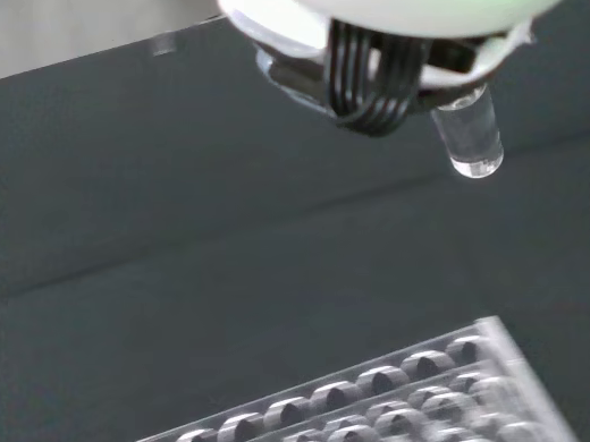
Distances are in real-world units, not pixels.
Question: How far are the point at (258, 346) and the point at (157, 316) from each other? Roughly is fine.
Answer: 8 centimeters

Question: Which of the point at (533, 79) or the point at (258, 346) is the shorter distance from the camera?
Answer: the point at (258, 346)

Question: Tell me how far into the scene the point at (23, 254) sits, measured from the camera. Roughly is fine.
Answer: 55 centimeters

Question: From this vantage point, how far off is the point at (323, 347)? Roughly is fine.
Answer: 44 centimeters

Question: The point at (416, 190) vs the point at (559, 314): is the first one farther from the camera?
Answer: yes

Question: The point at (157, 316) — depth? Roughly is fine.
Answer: 48 centimeters

